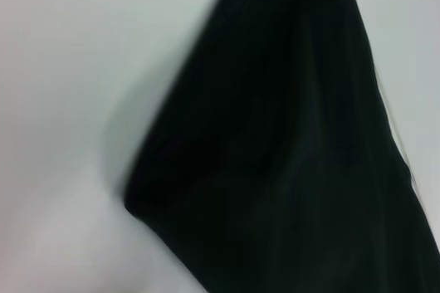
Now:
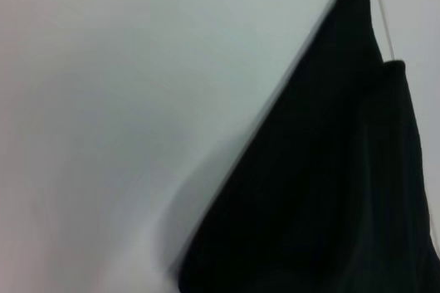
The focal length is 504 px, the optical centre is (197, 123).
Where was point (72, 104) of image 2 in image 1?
out of view
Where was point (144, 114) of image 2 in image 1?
[59, 35]
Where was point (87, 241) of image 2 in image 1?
[15, 167]
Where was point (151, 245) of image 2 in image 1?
[89, 166]
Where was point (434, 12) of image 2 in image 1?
out of view
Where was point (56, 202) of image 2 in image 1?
out of view
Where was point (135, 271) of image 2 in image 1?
[75, 192]
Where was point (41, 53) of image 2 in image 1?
out of view
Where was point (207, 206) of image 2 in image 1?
[147, 124]
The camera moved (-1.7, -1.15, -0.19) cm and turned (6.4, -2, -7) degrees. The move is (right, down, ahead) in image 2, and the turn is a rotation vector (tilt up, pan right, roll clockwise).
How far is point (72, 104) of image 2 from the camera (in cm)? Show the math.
Match in image 1: out of view, so can't triangulate
Depth by eye ≈ 14.0 cm
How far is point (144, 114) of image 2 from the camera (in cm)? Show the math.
Match in image 1: (59, 35)
Lens distortion: small
Without the rotation = (59, 35) rotated by (-6.4, 2, 7) degrees = (88, 78)
Shift in x = 88 - 144 = -56 px
Pixels from centre = 88 - 197 = -109 px
Depth = (focal length * move right - pixels from centre * move ahead) / shift = (504 * (-1.7) - (-109) * (-0.19)) / (-56) = (-856.8 - 20.71) / (-56) = -877.51 / (-56) = 15.7 cm
